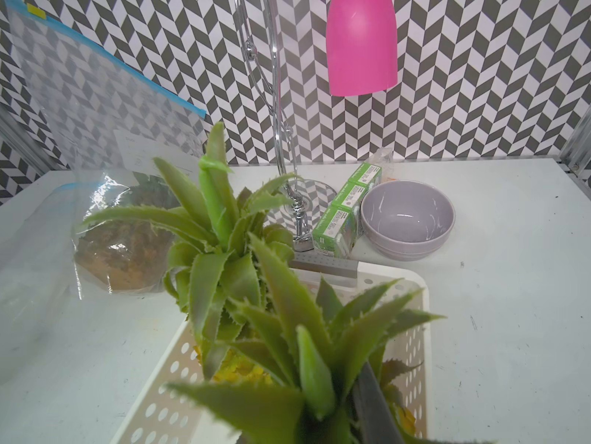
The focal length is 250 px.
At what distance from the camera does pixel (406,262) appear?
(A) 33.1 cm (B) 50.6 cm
(A) 33.1 cm
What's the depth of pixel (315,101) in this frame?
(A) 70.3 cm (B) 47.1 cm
(B) 47.1 cm
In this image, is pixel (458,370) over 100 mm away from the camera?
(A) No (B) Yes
(B) Yes
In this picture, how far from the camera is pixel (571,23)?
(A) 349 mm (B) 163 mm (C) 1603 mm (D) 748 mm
(A) 349 mm
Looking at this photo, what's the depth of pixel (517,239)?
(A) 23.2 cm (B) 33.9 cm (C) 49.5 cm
(B) 33.9 cm
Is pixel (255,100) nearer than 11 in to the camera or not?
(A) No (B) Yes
(A) No
